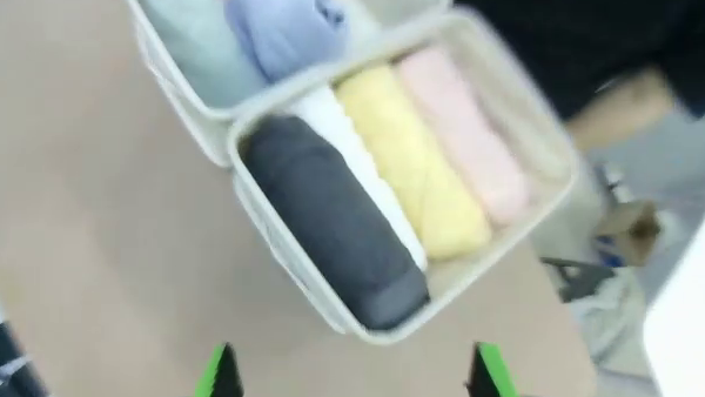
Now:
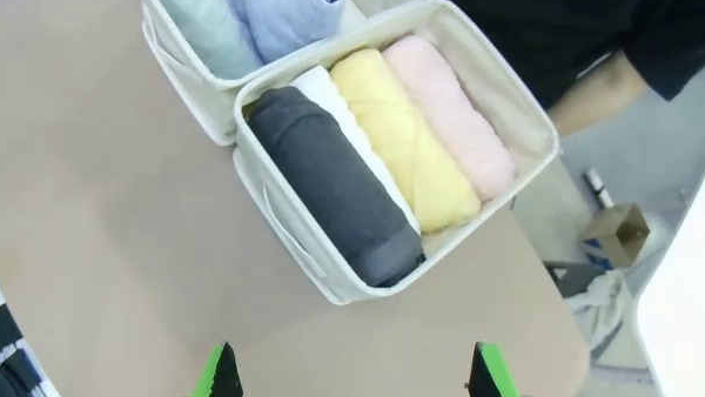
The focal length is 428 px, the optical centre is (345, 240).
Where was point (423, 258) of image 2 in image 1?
[428, 299]
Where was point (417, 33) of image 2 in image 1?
[433, 45]
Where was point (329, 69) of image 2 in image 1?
[335, 87]
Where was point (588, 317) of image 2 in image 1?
[595, 321]
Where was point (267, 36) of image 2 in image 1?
[268, 52]
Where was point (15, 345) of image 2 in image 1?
[24, 359]
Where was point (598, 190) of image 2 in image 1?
[612, 185]
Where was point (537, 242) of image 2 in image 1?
[550, 237]
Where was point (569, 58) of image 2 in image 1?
[592, 71]
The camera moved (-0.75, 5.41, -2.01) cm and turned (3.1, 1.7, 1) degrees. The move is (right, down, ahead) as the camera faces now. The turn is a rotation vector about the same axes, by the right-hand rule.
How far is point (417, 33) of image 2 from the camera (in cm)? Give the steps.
In image 1: (433, 45)
Lens distortion: too large to triangulate
Depth by eye ≈ 46.1 cm
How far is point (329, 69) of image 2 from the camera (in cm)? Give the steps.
In image 1: (335, 87)
Lens distortion: too large to triangulate
Depth by eye ≈ 44.0 cm
